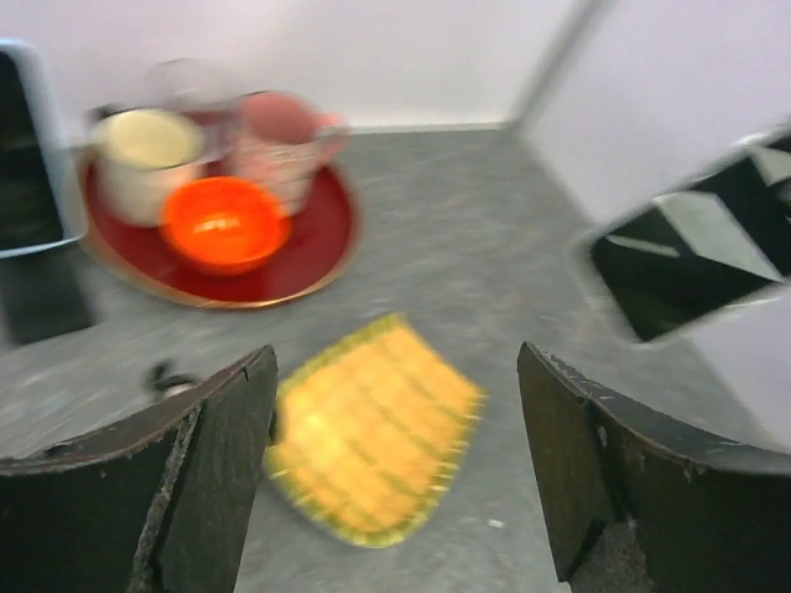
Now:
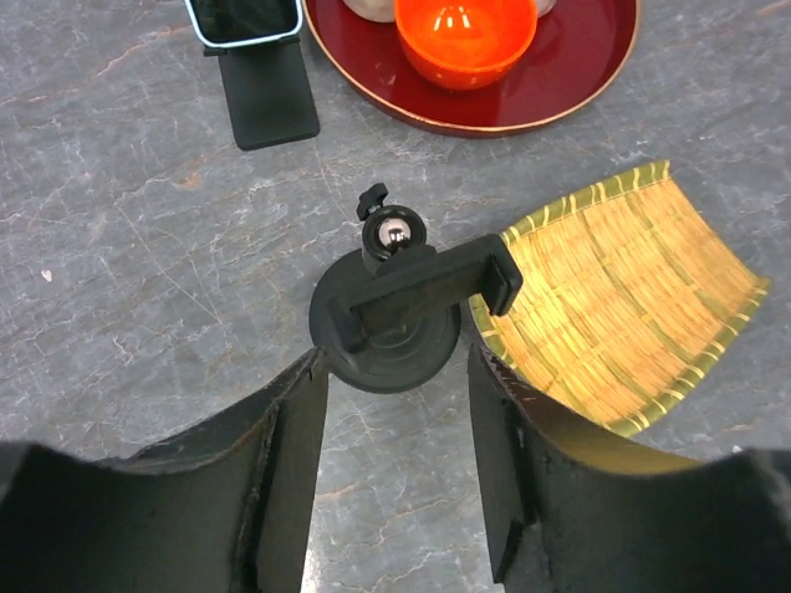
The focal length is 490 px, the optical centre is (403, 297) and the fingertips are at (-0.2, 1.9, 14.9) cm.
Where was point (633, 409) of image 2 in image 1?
[410, 509]
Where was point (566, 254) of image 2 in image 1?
[337, 393]
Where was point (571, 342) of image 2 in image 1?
[353, 466]
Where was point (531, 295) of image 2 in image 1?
[313, 433]
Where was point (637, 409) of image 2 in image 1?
[413, 508]
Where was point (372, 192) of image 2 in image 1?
[156, 368]
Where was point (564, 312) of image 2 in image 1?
[343, 442]
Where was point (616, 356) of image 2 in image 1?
[390, 469]
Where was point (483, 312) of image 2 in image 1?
[272, 456]
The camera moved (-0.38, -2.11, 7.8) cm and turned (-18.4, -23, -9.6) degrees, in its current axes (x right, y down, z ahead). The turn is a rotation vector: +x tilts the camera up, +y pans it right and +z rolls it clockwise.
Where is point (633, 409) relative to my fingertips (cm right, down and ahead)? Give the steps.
Same point in image 1: (410, 509)
Lens distortion: small
With the camera's turn undone = (410, 509) rotated by (18.4, 23, 9.6) degrees = (587, 362)
Disparity in y = 362 − 409 = -47 px
Pixels from centre = 362 − 297 = 65 px
Depth = (focal length × move down − pixels from centre × move ahead) ÷ disparity = (490 × (-2.11) − 65 × 7.8) ÷ (-47) = (-1033.9 − 507) ÷ (-47) = -1540.9 ÷ (-47) = 32.8 cm
Right of the camera = (x − centre x) × depth ÷ focal length = (633 − 403) × 32.8 ÷ 490 = 15.4 cm
Down from the camera = (y − centre y) × depth ÷ focal length = (409 − 297) × 32.8 ÷ 490 = 7.5 cm
From the fingertips = (right, down, depth) − fingertips = (15.4, 7.5, 32.8) − (-0.2, 1.9, 14.9) = (15.6, 5.6, 17.9) cm
Between the fingers? no
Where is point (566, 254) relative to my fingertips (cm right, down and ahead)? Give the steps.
Same point in image 1: (337, 393)
Lens distortion: small, but the parallax is too slight for a reliable depth
Estimated depth ≈ 37.8 cm
Right of the camera = (x − centre x) × depth ÷ focal length = (566 − 403) × 37.8 ÷ 490 = 12.6 cm
Down from the camera = (y − centre y) × depth ÷ focal length = (254 − 297) × 37.8 ÷ 490 = -3.3 cm
From the fingertips = (right, down, depth) − fingertips = (12.6, -3.3, 37.8) − (-0.2, 1.9, 14.9) = (12.8, -5.2, 22.9) cm
Between the fingers? no
